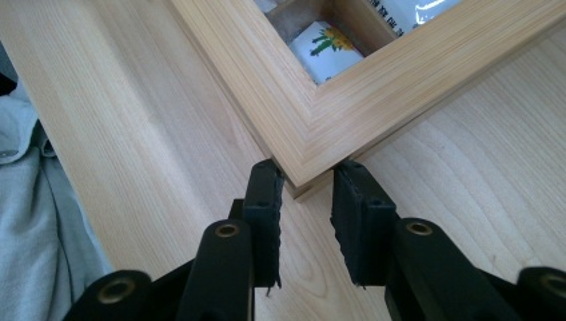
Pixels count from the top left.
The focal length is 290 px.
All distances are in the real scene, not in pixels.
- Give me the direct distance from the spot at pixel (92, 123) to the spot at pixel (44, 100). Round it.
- Roughly 0.05 meters.
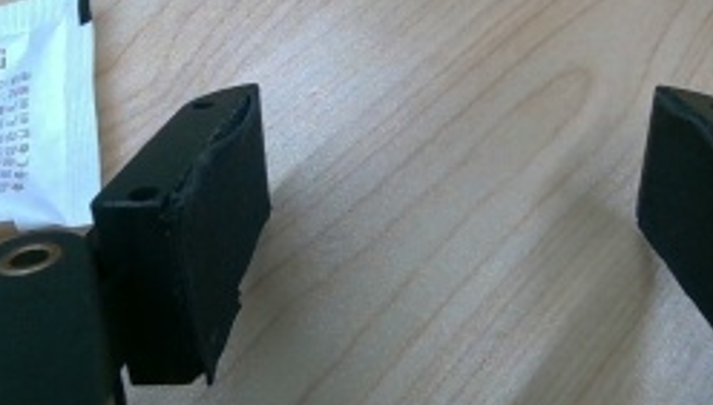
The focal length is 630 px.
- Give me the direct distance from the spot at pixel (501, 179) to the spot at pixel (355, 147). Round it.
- Roughly 0.03 meters.
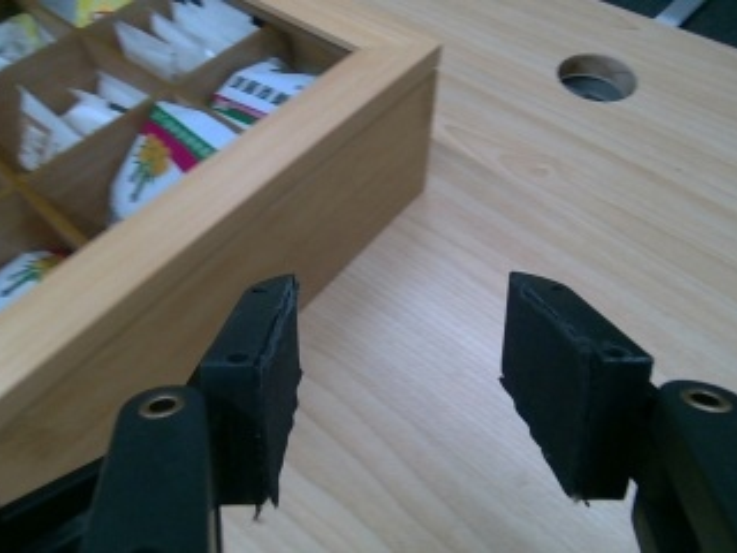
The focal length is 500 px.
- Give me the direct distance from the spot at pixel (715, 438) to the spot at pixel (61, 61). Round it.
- Roughly 0.28 meters.
